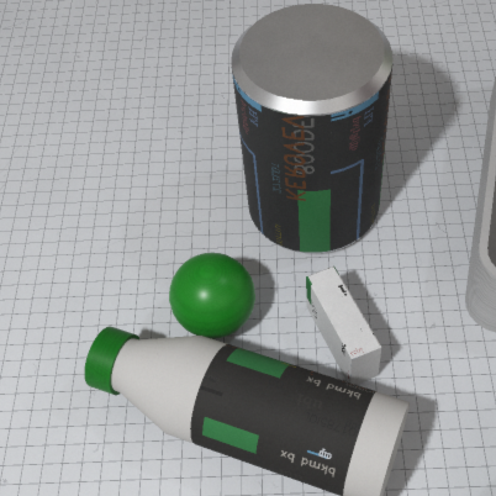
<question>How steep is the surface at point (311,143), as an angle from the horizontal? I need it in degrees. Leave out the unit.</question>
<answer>90</answer>
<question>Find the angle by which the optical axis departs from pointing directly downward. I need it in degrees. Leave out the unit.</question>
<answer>37</answer>
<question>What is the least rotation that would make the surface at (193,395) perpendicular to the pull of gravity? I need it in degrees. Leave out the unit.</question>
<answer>30</answer>
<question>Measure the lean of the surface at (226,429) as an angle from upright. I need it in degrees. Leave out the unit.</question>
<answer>35</answer>
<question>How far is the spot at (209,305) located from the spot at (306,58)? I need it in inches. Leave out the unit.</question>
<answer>4.8</answer>
